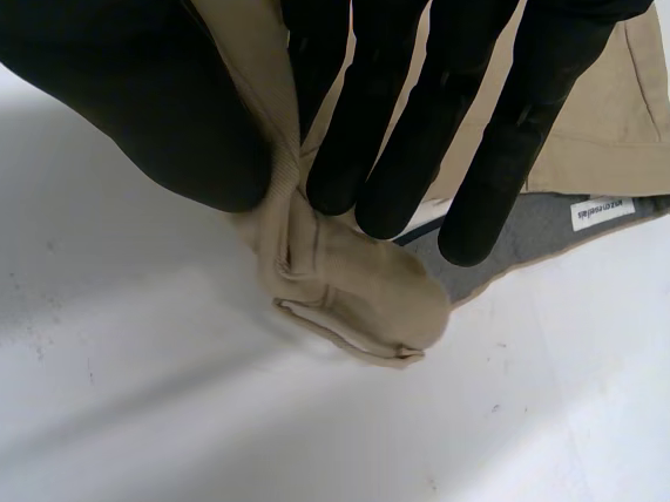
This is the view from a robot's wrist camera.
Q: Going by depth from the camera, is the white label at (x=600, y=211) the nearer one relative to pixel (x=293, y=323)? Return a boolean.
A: false
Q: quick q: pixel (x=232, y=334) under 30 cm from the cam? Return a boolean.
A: true
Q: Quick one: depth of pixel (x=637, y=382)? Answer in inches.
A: 12.5
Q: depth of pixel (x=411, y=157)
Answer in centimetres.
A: 12.8
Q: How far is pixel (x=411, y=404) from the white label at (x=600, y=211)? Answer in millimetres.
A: 193
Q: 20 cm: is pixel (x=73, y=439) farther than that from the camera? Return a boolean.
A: false
